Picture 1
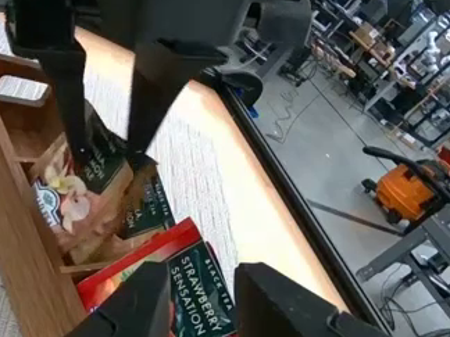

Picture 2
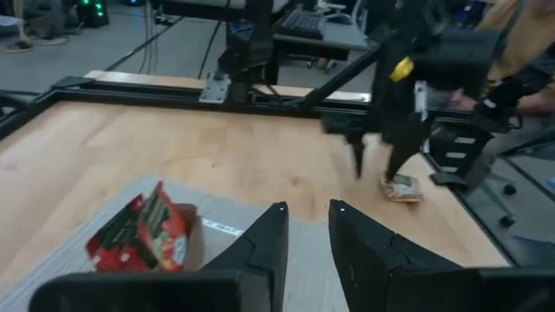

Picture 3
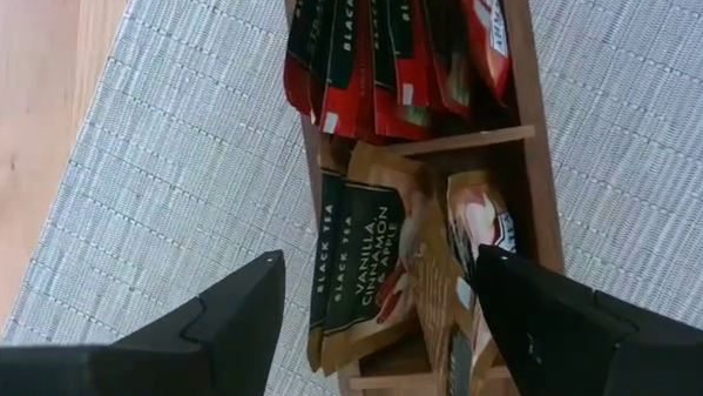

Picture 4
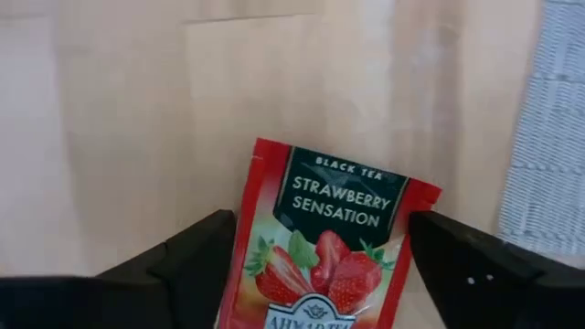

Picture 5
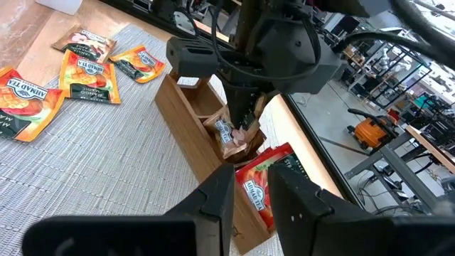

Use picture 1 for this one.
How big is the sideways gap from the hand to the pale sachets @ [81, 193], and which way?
0.054m left.
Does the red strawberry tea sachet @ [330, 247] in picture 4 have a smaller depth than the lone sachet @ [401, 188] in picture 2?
Yep.
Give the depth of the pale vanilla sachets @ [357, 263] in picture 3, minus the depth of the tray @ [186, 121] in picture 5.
-0.187m.
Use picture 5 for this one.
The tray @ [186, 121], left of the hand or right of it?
Left.
